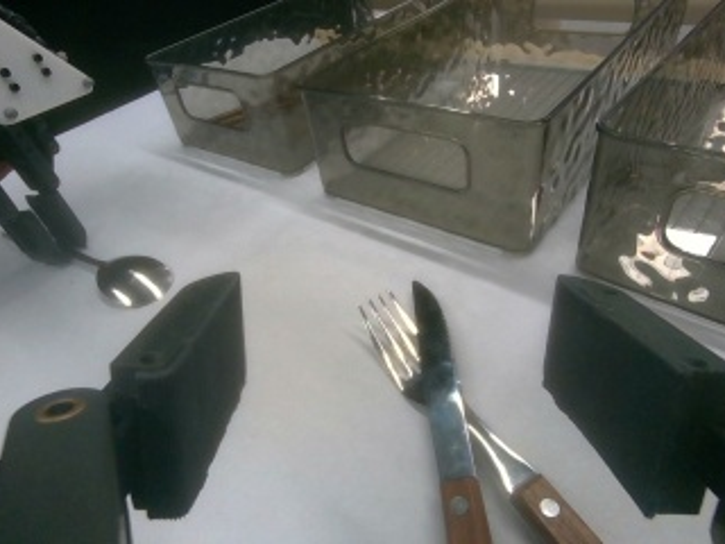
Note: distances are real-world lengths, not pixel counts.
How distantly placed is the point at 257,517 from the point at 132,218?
25.3 cm

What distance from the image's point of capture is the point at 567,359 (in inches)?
3.96

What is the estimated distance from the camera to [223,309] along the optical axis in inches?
3.28

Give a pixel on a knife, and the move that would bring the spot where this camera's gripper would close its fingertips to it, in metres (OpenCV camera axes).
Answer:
(442, 397), offset (0.026, 0.044, 0.085)

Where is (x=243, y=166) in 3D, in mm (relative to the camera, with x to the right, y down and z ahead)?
(-95, -84, 392)

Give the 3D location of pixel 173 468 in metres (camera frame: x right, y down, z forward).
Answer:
(-0.026, 0.027, 0.067)

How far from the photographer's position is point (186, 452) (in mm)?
68

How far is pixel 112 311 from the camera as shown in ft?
0.920

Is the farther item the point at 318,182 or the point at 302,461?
the point at 318,182

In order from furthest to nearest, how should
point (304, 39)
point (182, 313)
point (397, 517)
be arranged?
point (304, 39), point (397, 517), point (182, 313)

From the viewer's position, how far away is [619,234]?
219 millimetres

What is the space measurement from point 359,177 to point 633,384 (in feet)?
0.802

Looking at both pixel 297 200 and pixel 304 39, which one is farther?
pixel 304 39

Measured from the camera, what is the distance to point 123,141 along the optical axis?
0.464 meters

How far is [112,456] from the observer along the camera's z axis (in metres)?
0.055

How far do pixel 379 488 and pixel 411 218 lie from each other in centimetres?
16.4

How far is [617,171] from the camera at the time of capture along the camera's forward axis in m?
0.202

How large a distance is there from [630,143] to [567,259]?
80mm
